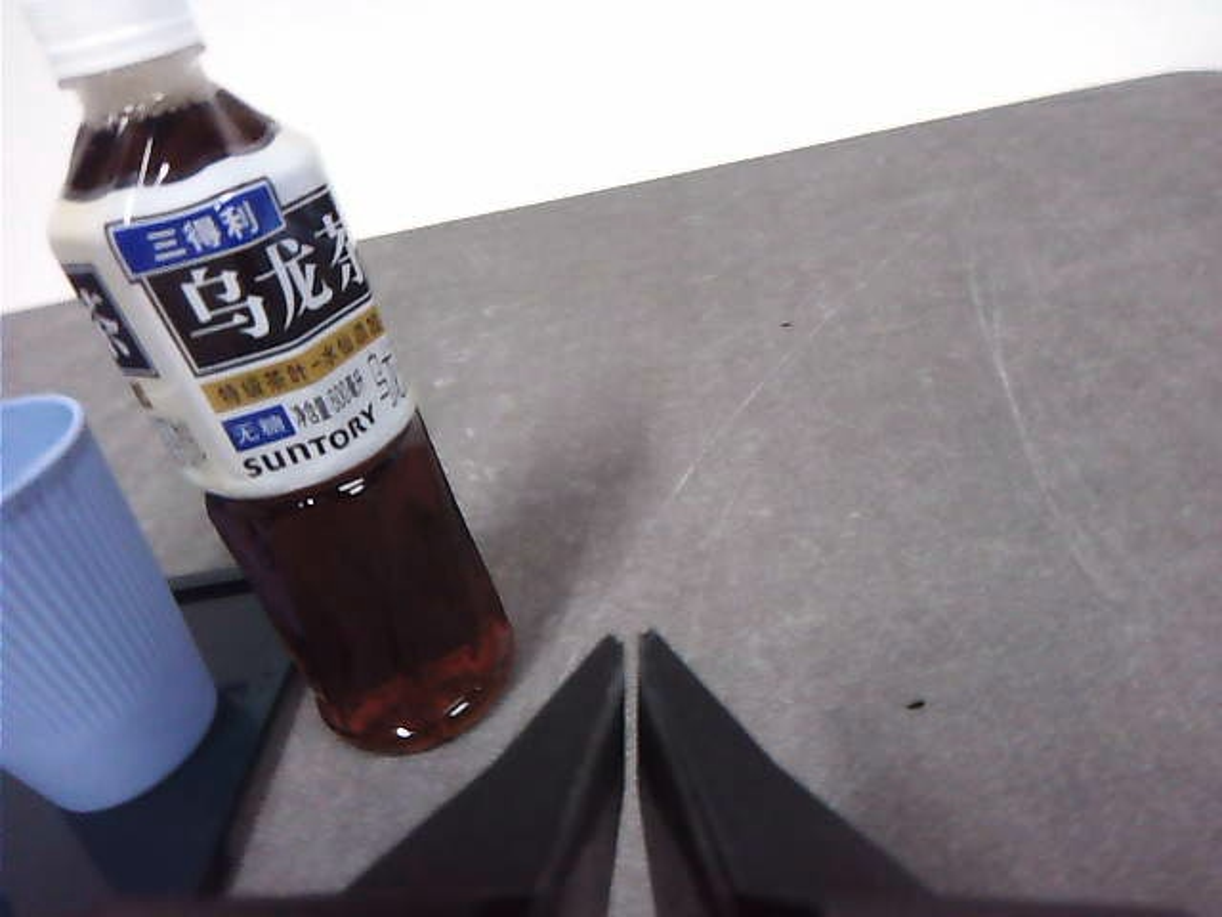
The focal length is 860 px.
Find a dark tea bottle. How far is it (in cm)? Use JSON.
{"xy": [201, 239], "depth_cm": 17.2}
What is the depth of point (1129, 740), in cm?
21.4
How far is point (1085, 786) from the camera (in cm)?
20.7
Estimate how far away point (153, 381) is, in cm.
19.1
